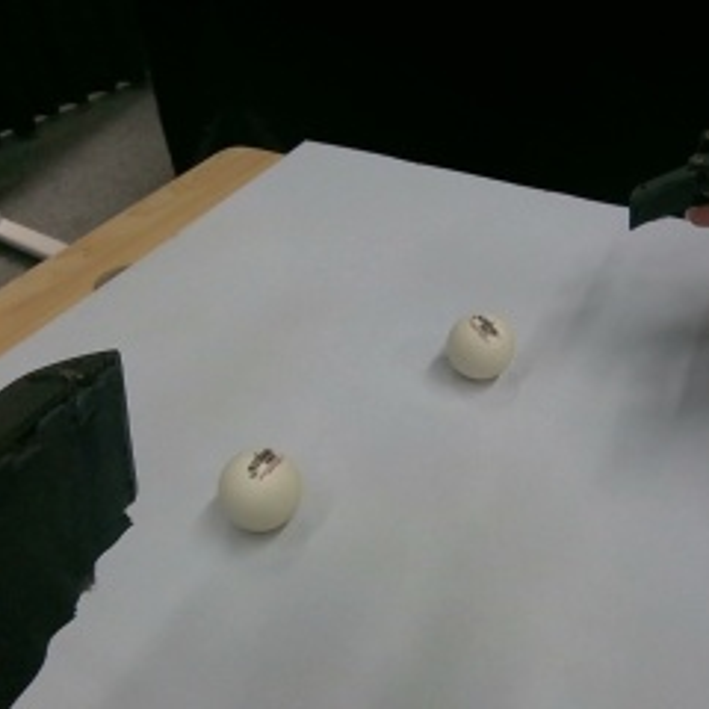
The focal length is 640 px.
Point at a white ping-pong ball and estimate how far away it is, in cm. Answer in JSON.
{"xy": [258, 483], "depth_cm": 29.6}
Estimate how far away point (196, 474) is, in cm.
34.5
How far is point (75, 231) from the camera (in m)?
1.736
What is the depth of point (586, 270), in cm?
48.1
